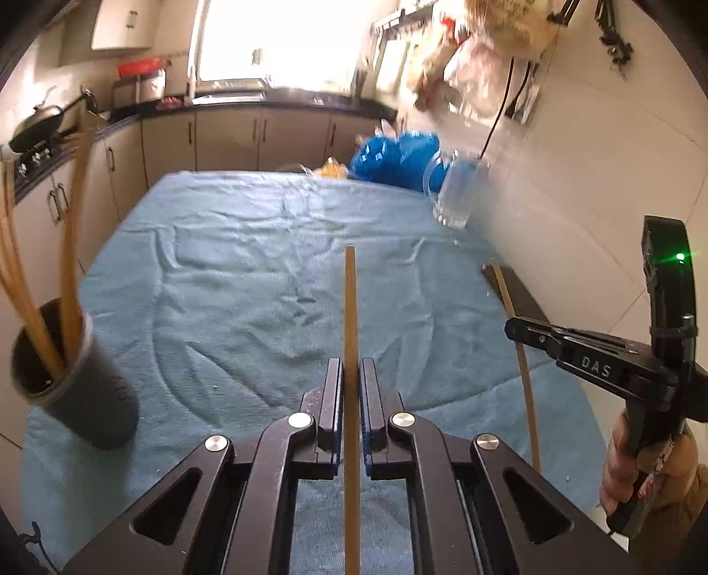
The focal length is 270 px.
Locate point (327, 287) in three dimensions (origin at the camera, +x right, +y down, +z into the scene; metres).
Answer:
(-0.028, -0.010, 0.320)

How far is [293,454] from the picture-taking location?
6.4cm

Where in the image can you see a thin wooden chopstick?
[351, 310]

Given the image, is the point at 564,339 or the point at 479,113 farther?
the point at 479,113

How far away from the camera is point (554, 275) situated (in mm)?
466

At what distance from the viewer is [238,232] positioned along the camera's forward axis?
35.8 centimetres

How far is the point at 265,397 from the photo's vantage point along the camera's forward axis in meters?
0.21

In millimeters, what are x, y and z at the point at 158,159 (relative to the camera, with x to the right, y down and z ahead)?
(-1099, -781, 1110)

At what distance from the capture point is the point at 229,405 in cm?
19.5

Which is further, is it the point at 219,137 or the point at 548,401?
the point at 219,137

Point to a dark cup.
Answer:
[75, 381]

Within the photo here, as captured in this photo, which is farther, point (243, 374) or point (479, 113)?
point (479, 113)

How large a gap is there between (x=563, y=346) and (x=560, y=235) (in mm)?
469

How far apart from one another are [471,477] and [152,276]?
350 mm

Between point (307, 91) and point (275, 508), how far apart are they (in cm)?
171.3

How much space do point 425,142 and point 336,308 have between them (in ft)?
2.00

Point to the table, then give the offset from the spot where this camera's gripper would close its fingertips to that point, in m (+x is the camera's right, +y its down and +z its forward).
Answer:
(266, 274), offset (-0.101, -0.060, 0.181)

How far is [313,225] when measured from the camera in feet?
1.34

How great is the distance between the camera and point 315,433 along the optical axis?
0.07 metres

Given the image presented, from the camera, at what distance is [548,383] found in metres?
0.28
